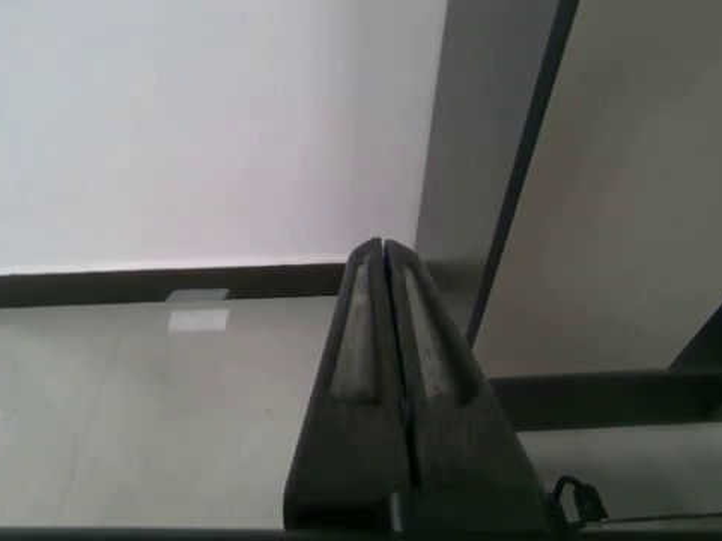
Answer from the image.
| point (254,468) vs point (509,262) closest | Point (509,262). |
| depth of point (142,445) | 22.8 inches. |
| far object point (38,456) vs point (54,320) | Point (54,320). |
| sensor-to-point (288,365) distance | 26.2 inches. |
| point (387,139) camera depth | 23.1 inches. |
| point (509,262) distance from point (288,365) | 15.2 inches. |
